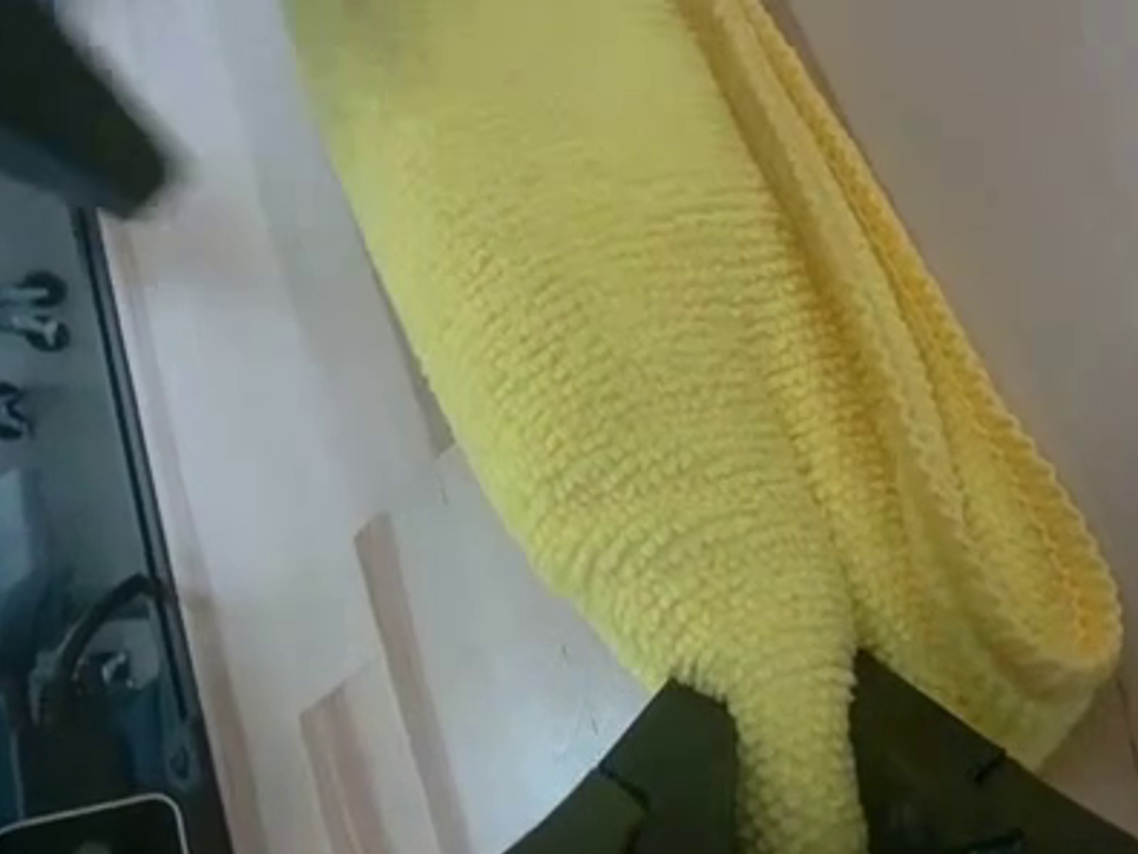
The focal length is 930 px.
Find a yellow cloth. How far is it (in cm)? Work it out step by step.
Position in the image: (762, 470)
Endpoints: (488, 495), (911, 250)
Apparent span = √((911 − 488)² + (495 − 250)²) = 489 px
Actual span ≈ 5.7 cm
Distance from the camera = focal length × actual span / apparent span = 930 × 5.7 / 489 = 10.8 cm
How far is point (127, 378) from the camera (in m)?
0.293
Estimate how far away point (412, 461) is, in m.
0.186
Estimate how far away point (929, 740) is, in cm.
7.8
